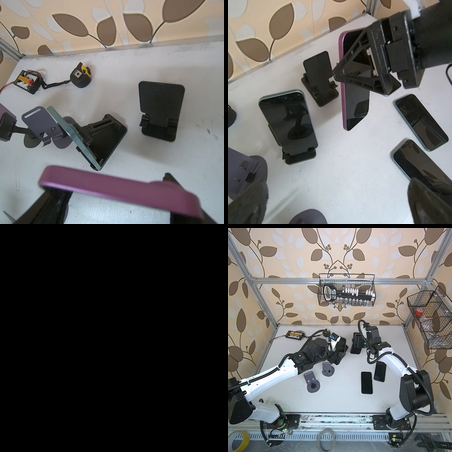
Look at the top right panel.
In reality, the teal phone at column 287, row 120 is 7 cm wide.
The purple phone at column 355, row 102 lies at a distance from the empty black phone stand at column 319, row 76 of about 17 cm.
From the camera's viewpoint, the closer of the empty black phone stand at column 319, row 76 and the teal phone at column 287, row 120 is the teal phone.
